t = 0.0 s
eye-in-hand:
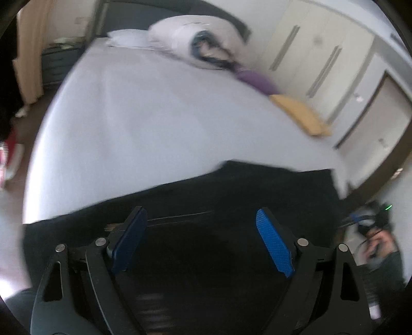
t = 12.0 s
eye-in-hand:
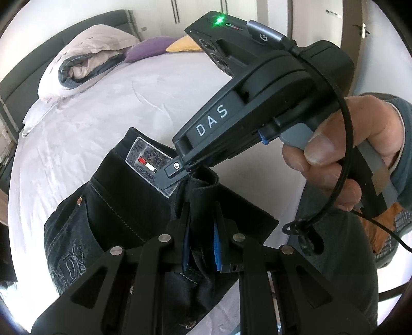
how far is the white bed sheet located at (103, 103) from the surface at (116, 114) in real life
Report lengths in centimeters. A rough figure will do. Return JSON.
{"result_cm": 20}

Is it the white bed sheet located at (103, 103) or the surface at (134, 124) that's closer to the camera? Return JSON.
{"result": "surface at (134, 124)"}

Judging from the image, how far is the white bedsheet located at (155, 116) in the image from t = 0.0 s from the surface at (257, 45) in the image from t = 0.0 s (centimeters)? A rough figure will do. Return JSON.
{"result_cm": 250}

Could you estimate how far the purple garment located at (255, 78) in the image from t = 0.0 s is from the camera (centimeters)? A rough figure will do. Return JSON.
{"result_cm": 96}

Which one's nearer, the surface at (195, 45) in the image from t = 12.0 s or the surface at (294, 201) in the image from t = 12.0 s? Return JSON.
{"result": "surface at (294, 201) in the image from t = 12.0 s"}

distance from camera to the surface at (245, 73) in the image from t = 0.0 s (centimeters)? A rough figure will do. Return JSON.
{"result_cm": 96}

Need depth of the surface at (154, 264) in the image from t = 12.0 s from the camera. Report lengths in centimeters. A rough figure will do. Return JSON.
{"result_cm": 6}

